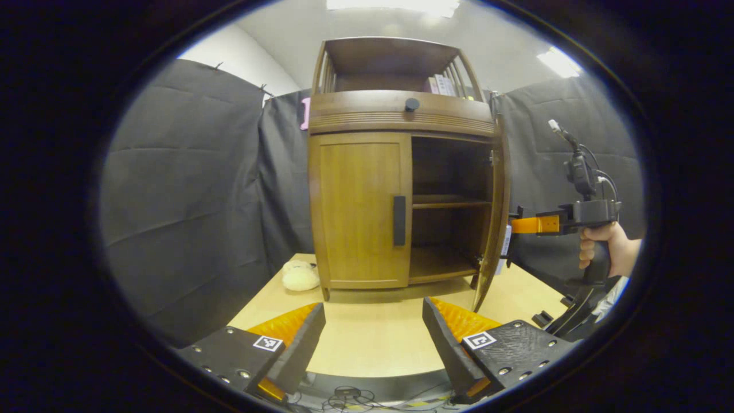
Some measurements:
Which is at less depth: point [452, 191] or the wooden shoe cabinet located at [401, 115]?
Of the wooden shoe cabinet located at [401, 115] and point [452, 191], the one nearer the lens is the wooden shoe cabinet located at [401, 115].
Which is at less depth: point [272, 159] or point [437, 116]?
Of point [437, 116] and point [272, 159], the one nearer the lens is point [437, 116].
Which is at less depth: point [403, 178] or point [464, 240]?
Of point [464, 240] and point [403, 178], the one nearer the lens is point [403, 178].
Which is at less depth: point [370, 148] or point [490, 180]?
Of point [490, 180] and point [370, 148], the one nearer the lens is point [370, 148].
